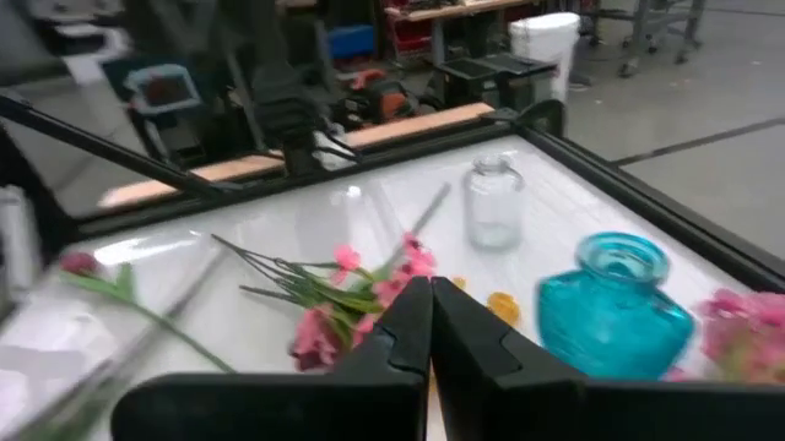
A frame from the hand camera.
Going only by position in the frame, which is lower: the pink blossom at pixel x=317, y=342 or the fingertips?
The pink blossom at pixel x=317, y=342.
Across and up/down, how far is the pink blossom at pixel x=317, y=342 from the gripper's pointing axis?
Left by 7.4 cm, then down by 14.8 cm.
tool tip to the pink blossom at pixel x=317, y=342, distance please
23.7 cm.
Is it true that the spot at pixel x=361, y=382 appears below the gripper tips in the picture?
Yes.
